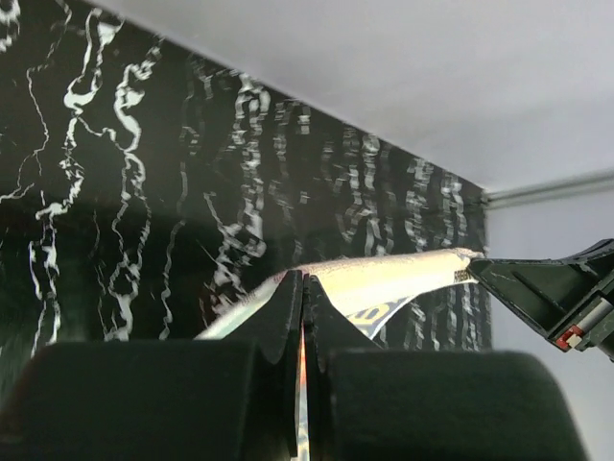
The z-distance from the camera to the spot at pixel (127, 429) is 0.03 m.
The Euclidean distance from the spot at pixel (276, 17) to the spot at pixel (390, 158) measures 0.32 m.
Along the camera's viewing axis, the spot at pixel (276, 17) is 0.36 m out.
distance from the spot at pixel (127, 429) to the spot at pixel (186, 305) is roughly 0.36 m
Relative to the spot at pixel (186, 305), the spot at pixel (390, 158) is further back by 0.24 m.
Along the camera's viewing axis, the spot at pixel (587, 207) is 0.73 m out.
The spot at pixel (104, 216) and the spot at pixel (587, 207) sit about 0.83 m from each other.
